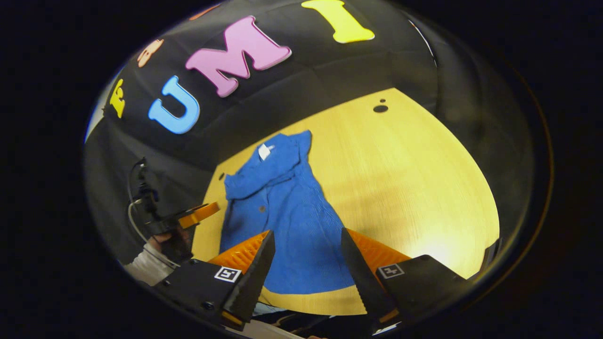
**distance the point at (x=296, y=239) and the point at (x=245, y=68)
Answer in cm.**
62.5 cm.

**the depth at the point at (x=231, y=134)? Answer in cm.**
68.1 cm.

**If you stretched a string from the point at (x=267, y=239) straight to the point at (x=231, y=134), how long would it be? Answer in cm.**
71.3 cm.

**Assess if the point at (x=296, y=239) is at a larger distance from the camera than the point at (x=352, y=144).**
No.

